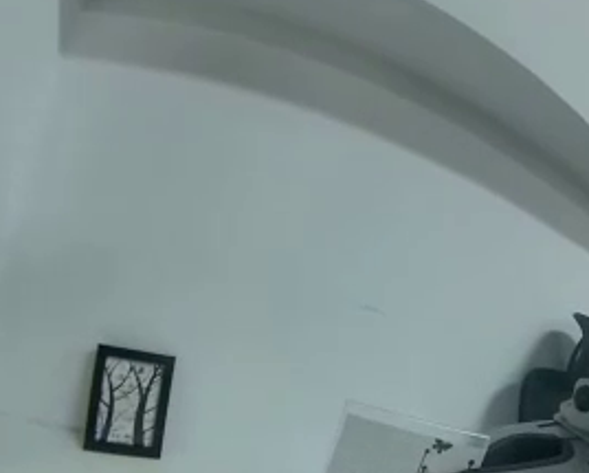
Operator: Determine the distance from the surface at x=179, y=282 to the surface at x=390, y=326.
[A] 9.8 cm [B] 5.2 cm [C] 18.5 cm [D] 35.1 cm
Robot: D
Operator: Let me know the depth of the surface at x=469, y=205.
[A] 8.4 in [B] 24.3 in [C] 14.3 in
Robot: B
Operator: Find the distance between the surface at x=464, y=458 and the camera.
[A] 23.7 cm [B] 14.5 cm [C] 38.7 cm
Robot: B
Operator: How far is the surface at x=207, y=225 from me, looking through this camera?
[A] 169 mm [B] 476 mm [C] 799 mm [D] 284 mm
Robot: B
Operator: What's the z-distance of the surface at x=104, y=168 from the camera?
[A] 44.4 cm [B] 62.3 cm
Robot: A
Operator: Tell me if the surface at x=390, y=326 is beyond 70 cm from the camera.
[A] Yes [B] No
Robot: B
